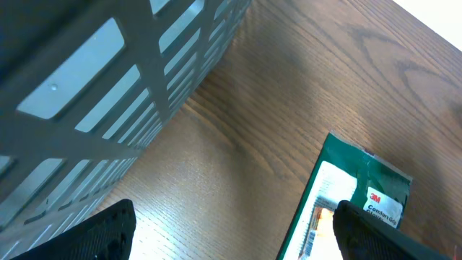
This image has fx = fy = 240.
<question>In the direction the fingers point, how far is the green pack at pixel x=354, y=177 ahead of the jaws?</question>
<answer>6.9 inches</answer>
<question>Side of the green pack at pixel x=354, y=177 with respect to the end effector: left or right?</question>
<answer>right</answer>
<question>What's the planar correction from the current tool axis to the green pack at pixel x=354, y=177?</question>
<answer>6.2 inches right and 4.5 inches down</answer>
